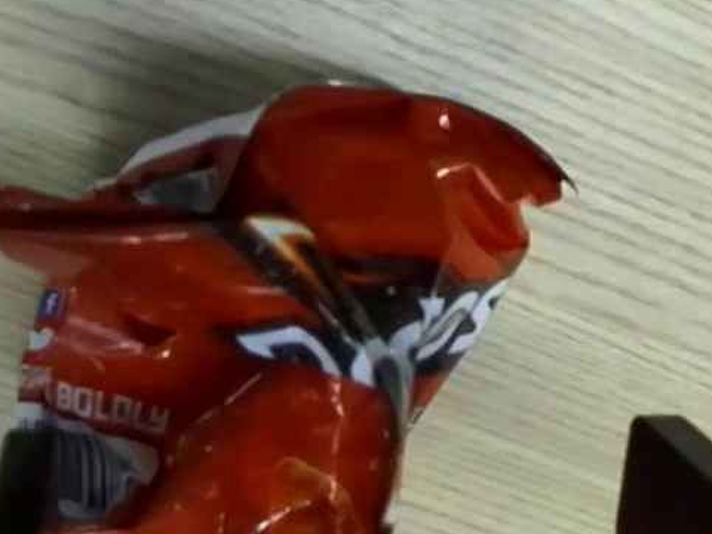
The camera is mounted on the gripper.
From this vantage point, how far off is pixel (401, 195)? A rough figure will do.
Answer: That's 18 centimetres.
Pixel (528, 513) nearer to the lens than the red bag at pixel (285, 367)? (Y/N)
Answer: N.
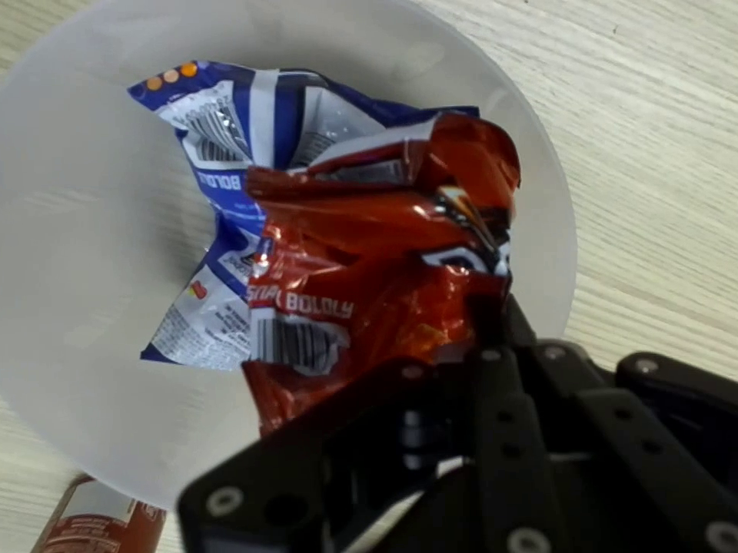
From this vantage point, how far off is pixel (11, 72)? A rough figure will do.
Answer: That's 15 centimetres.
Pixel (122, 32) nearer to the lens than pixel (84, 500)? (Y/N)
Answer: Y.
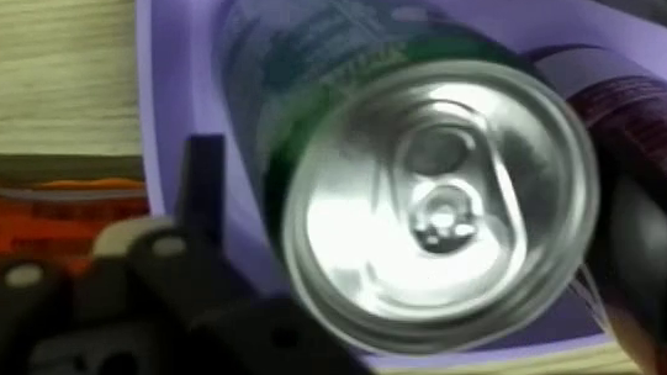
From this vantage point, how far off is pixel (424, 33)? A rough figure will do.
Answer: That's 16 centimetres.
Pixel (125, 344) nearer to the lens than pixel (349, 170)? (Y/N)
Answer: Y.
